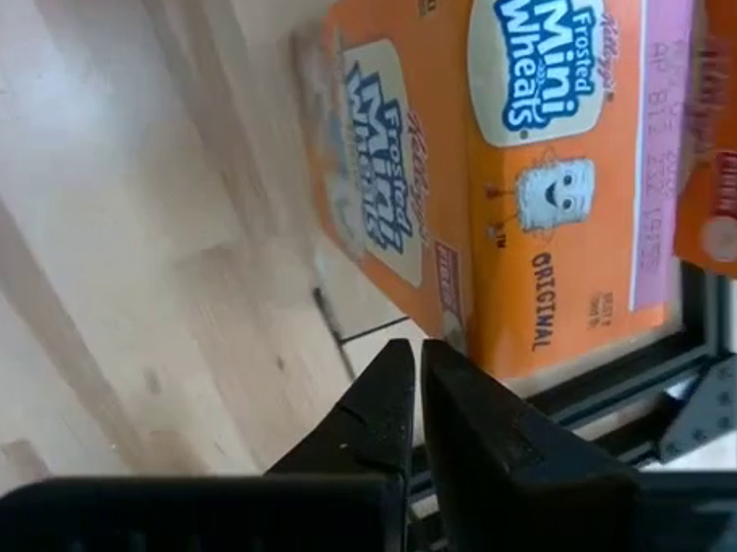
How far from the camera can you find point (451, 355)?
0.10 meters

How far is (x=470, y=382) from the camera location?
0.08 meters

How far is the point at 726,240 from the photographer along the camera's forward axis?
4.33 inches

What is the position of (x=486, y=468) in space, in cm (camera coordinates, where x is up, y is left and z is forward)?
(-2.3, -1.4, 6.3)

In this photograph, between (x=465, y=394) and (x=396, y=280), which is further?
(x=396, y=280)

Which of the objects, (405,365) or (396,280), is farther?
(396,280)

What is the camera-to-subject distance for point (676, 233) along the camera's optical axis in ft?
0.40

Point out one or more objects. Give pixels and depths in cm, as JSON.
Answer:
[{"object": "orange boxes", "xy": [509, 169], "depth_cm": 8.6}]

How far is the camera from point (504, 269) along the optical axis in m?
0.09

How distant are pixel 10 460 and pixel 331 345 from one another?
16.0 cm

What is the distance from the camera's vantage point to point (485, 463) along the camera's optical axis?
64 millimetres

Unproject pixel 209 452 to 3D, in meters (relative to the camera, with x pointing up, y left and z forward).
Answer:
(-0.091, 0.082, 0.272)

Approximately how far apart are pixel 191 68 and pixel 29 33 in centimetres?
5.8

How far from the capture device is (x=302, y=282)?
256 mm

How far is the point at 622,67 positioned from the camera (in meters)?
0.09

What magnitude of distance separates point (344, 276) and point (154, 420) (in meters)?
0.12

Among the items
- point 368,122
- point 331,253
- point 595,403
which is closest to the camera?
point 368,122

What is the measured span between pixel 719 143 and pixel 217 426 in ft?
0.80
